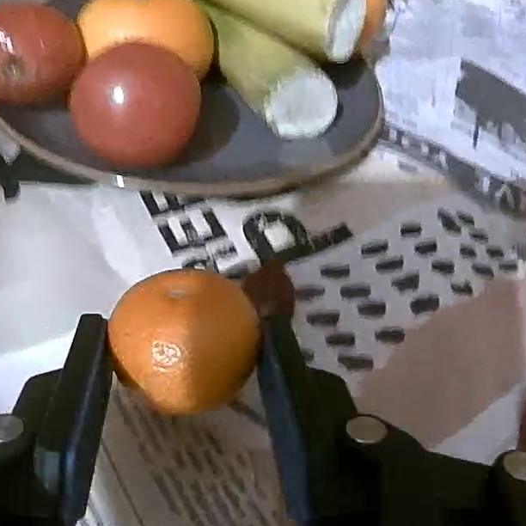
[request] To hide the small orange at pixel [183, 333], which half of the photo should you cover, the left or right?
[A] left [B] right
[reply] A
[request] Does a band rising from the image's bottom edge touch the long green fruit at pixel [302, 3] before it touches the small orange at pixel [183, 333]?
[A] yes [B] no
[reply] B
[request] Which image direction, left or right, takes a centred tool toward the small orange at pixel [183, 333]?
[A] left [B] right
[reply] A
